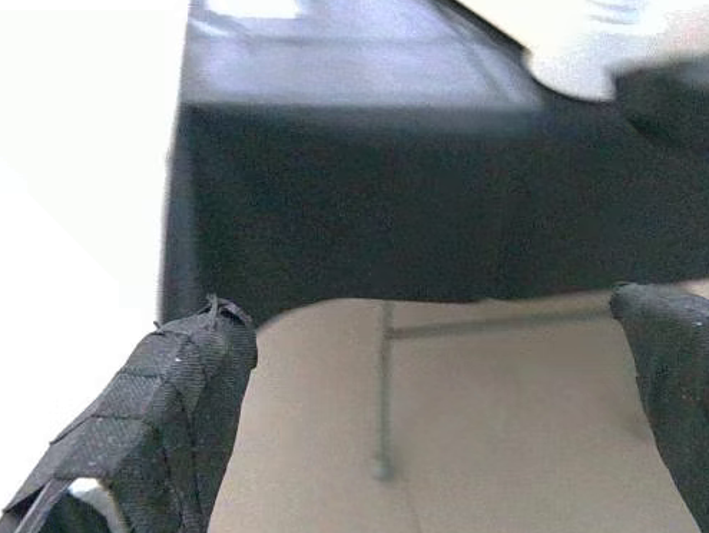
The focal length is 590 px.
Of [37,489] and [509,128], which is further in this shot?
[509,128]

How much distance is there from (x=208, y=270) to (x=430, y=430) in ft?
2.28

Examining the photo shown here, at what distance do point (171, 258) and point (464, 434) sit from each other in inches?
28.71

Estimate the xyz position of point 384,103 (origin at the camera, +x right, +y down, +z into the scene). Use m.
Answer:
(0.014, -0.075, 0.268)

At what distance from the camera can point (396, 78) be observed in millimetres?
284

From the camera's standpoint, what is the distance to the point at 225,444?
88mm

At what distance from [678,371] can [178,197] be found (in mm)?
215

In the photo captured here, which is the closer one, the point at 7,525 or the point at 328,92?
the point at 7,525

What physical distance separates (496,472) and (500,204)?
2.195 feet

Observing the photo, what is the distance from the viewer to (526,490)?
83.9 cm

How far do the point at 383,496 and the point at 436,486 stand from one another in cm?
7.8

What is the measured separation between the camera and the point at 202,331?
86 millimetres

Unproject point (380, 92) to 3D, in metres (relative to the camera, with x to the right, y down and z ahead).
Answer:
(0.012, -0.081, 0.273)

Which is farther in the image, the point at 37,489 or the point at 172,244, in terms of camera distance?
the point at 172,244

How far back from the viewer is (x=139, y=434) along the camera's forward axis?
0.215ft

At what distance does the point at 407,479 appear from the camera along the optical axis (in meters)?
0.85

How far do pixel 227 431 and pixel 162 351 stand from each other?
0.68 inches

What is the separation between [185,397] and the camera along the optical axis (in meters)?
0.07

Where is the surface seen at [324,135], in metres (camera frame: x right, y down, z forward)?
(-0.013, -0.058, 0.262)

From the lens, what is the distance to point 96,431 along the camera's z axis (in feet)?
0.22

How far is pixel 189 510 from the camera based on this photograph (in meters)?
0.08
